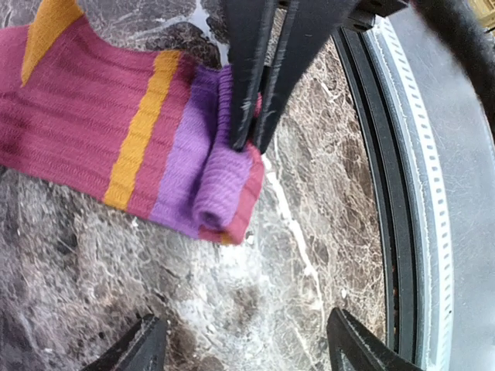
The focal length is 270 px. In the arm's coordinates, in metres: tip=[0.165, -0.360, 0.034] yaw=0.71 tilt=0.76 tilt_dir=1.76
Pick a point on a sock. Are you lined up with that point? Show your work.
Sock: pixel (124, 127)
Spot straight below the gripper: (227, 314)
Offset right in the picture ≈ -0.049 m
Offset up in the picture ≈ 0.080 m
Picture right, in the arm's axes = (cos(yaw), sin(yaw)) = (cos(0.71), sin(0.71)) = (0.758, 0.652)
Picture up, in the arm's axes = (-sin(yaw), cos(yaw)) = (-0.652, 0.758)
Move = offset right * picture right + offset up * picture up = -0.049 * (0.758, 0.652) + 0.080 * (-0.652, 0.758) = (-0.089, 0.029) m
New position = tip + move = (0.165, -0.360) + (-0.089, 0.029) = (0.076, -0.331) m
Length of the move = sqrt((-0.089)^2 + 0.029^2) = 0.094 m
Lined up (within 0.02 m)? 0.094 >= 0.02, so no
